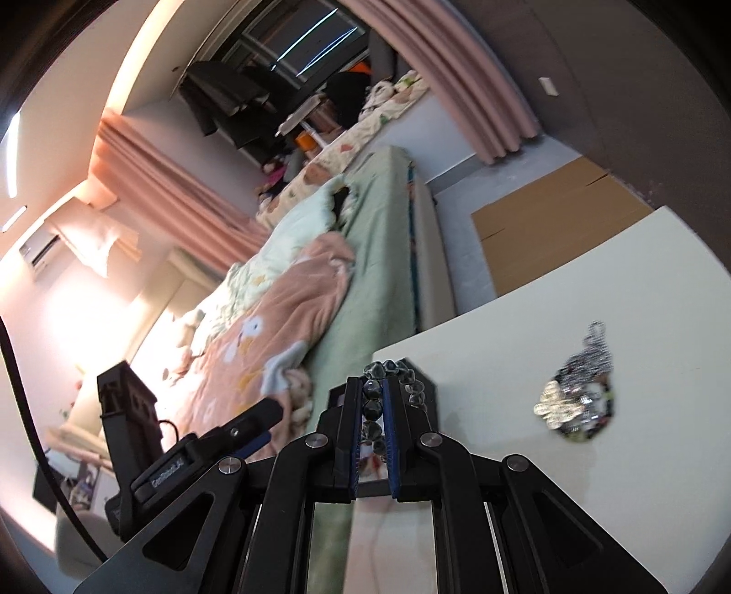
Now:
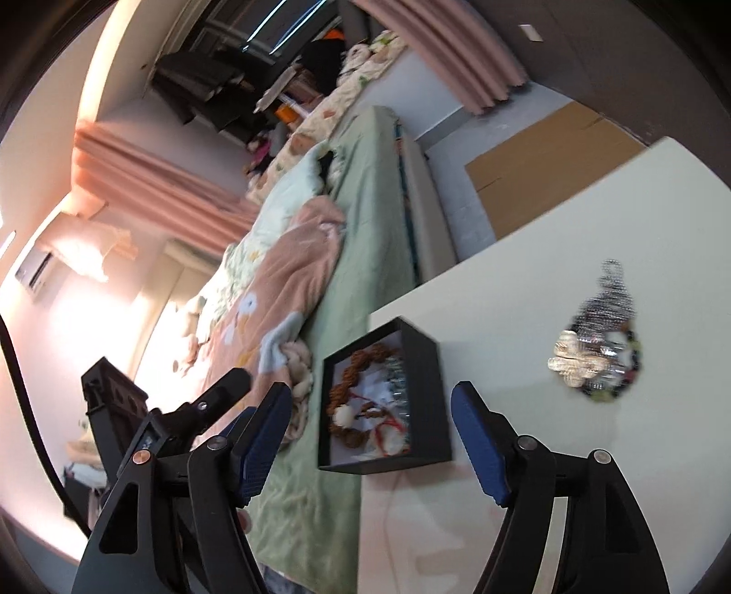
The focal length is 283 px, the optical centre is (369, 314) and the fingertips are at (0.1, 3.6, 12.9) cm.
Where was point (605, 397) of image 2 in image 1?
[580, 438]
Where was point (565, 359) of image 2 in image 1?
[549, 405]
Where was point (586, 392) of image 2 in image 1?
[564, 434]
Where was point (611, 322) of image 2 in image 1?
[590, 375]
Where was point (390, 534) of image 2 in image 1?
[376, 558]
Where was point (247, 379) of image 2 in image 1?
[278, 409]
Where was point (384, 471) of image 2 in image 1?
[378, 496]
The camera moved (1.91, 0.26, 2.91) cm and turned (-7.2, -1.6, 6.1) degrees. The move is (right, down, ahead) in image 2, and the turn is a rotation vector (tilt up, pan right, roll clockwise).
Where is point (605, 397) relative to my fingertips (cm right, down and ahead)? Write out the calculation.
Match in image 1: (580, 438)
Lens distortion: too large to triangulate
Depth ≈ 13.0 cm
Right of the camera ≈ 15.4 cm
Down from the camera ≈ 5.4 cm
From the fingertips = (right, down, depth) - fingertips = (15.4, 5.4, 13.0) - (0.1, 3.6, 12.9) = (15.3, 1.8, 0.1) cm
Between the fingers? no
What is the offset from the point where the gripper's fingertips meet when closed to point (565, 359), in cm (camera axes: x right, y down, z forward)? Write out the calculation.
Match in image 1: (549, 405)
Lens distortion: too large to triangulate
Depth ≈ 16.0 cm
Right of the camera ≈ 13.6 cm
Down from the camera ≈ 3.1 cm
From the fingertips = (right, down, depth) - fingertips = (13.6, 3.1, 16.0) - (0.1, 3.6, 12.9) = (13.5, -0.5, 3.1) cm
Between the fingers? no
